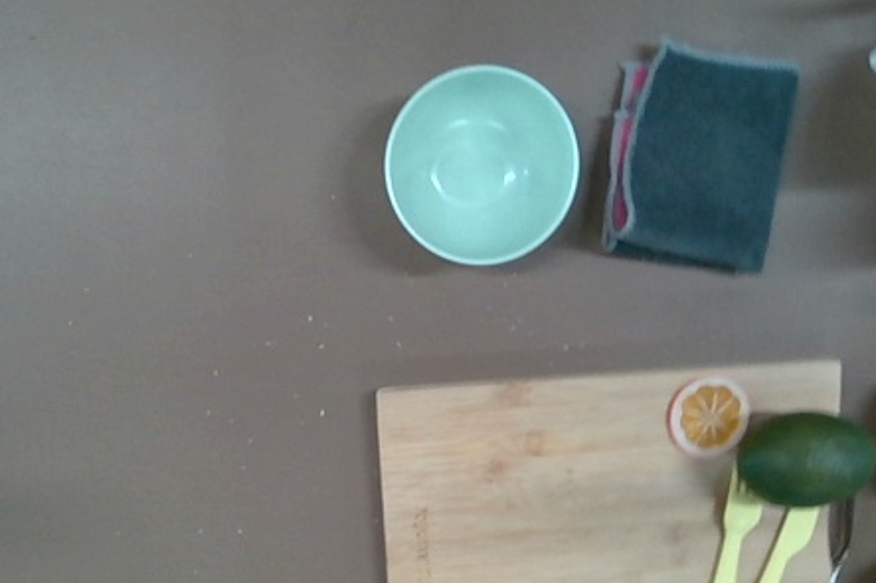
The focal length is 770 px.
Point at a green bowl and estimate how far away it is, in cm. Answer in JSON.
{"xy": [481, 147], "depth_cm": 50.8}
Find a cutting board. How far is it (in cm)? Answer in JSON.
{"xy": [542, 497], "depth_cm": 55.1}
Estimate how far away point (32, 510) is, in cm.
56.4
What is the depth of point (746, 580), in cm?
56.1
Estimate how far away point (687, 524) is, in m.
0.555
